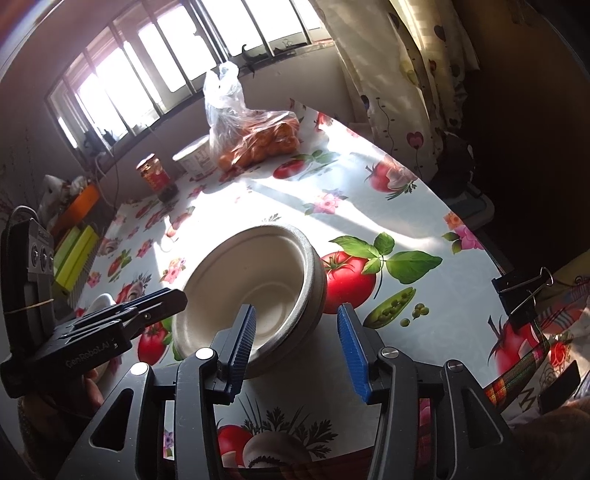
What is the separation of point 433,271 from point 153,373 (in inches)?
8.16

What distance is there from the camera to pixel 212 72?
34.3 cm

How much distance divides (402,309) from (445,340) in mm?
45

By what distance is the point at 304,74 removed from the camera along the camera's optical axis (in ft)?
1.880

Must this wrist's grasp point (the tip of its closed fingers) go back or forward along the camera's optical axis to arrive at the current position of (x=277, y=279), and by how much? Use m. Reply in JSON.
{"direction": "forward", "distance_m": 0.074}

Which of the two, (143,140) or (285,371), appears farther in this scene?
(143,140)

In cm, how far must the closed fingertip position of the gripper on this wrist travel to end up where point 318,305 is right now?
1.7

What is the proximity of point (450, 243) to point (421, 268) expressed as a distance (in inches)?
1.70

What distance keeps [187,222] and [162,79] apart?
64.9 centimetres

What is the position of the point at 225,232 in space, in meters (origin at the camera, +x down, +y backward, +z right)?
(-0.028, -0.331, -0.104)

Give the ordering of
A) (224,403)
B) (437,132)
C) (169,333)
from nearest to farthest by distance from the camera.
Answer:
(224,403), (169,333), (437,132)

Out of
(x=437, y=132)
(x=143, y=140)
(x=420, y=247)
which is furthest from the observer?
(x=143, y=140)

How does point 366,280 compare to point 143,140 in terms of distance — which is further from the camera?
point 143,140

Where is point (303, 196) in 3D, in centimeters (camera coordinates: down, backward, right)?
(-7.6, -31.3, 1.3)

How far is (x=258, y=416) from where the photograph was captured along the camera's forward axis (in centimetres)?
14.5

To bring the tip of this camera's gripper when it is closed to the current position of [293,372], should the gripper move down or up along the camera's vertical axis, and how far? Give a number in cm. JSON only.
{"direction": "down", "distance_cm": 6.0}

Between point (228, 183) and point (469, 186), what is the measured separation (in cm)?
77.2

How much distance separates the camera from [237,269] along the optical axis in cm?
21.0

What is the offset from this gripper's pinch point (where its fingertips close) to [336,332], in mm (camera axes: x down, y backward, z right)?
(29, -44, 33)

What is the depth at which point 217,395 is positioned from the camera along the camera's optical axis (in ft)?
0.205

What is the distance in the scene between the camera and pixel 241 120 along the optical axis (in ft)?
1.442

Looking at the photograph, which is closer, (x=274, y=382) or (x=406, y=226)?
(x=274, y=382)

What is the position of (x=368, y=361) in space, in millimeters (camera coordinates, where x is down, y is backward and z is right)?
(40, -72, 27)

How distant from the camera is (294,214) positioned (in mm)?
293

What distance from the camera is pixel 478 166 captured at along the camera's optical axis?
0.566 m

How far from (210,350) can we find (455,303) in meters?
0.176

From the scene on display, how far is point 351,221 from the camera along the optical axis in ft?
0.813
